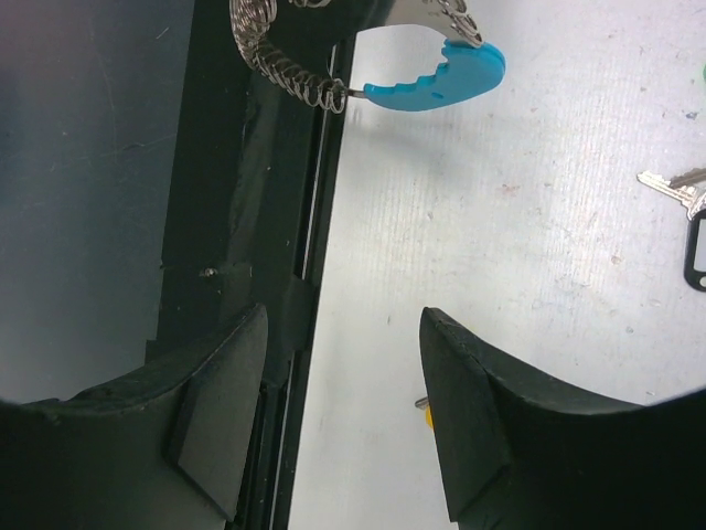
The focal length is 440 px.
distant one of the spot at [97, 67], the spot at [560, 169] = spot at [97, 67]
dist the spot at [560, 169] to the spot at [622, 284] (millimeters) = 80
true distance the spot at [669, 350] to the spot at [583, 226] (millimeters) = 87
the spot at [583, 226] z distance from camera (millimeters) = 271
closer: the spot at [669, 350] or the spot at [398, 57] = spot at [669, 350]
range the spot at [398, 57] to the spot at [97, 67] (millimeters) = 307
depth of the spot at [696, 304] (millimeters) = 249
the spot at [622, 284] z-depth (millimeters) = 262
